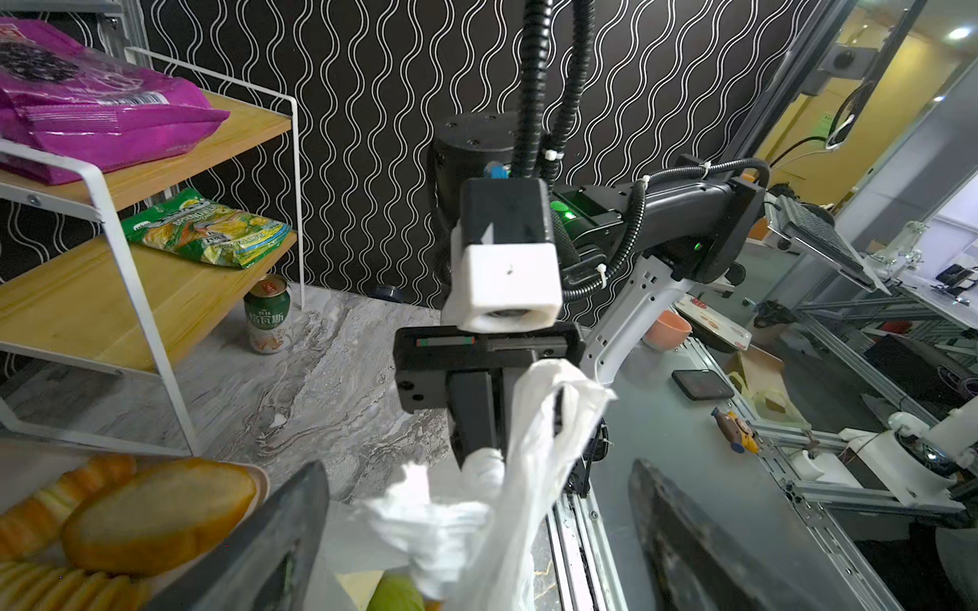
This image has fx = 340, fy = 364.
Measured only along the gripper's pointing direction, how far away from the fingertips is the bag at [86, 107]? Measure in m. Reply in plain English.
=> That'd be 0.202 m.
in the cam frame, jaws up or down toward the bag at [86, 107]
Reply in plain English.
=> Shift up.
how much do we shift the wrist sideways to center the fingers on the bag at [86, 107]
Measure in m. Reply in plain English.
=> 0.267 m to the left, roughly.
